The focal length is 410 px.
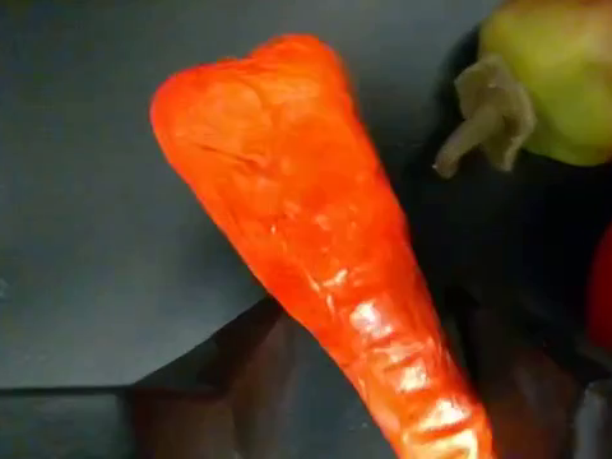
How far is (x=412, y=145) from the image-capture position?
109mm

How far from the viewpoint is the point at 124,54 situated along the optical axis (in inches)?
4.50

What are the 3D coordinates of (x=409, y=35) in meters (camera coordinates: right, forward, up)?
(0.027, 0.105, 0.050)

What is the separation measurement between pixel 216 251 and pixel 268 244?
0.152 feet

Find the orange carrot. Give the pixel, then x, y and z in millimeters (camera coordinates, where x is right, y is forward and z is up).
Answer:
[328,242], at (5, 80, -3)

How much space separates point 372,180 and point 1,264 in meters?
0.118

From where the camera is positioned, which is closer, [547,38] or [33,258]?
[547,38]

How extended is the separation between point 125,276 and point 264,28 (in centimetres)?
8.1

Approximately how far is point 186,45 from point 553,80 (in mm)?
90

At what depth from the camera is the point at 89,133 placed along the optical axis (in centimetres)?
12.0

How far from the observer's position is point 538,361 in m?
0.065

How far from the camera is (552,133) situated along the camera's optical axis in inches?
3.27

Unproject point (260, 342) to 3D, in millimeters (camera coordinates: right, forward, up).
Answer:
(-8, 74, -20)

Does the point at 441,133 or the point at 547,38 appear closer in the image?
the point at 547,38

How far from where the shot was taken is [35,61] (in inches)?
4.63

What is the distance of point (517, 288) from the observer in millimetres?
112

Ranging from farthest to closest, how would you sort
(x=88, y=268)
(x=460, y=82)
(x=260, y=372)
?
1. (x=88, y=268)
2. (x=460, y=82)
3. (x=260, y=372)

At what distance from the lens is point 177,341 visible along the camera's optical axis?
0.131m
